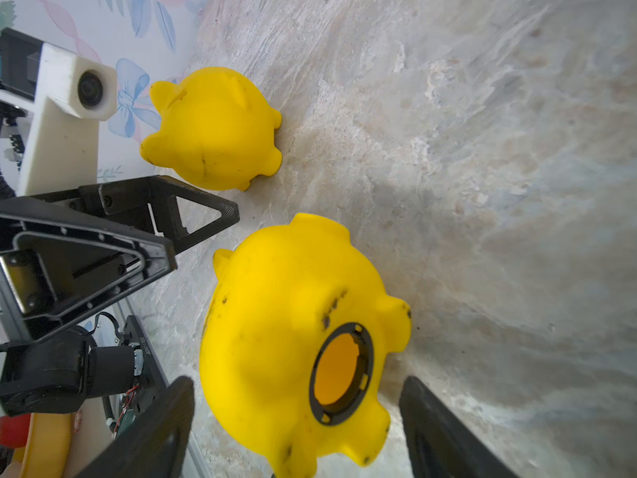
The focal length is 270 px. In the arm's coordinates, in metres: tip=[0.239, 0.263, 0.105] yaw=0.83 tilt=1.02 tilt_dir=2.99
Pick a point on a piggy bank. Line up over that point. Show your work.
Piggy bank: at (214, 138)
Spot straight below the gripper: (313, 389)
Offset right in the picture ≈ -0.118 m
Offset up in the picture ≈ 0.170 m
Picture right, in the arm's axes = (cos(yaw), sin(yaw)) = (cos(0.83), sin(0.83)) = (0.675, 0.738)
Picture up, in the arm's axes = (-sin(yaw), cos(yaw)) = (-0.738, 0.675)
Move = offset right × picture right + offset up × picture up = -0.118 × (0.675, 0.738) + 0.170 × (-0.738, 0.675) = (-0.205, 0.028) m
Goal = tip + move = (0.239, 0.263) + (-0.205, 0.028) = (0.034, 0.291) m
Length of the move = √((-0.205)² + 0.028²) = 0.207 m
Lined up before moving (within 0.02 m)? 0.207 ≥ 0.02, so no
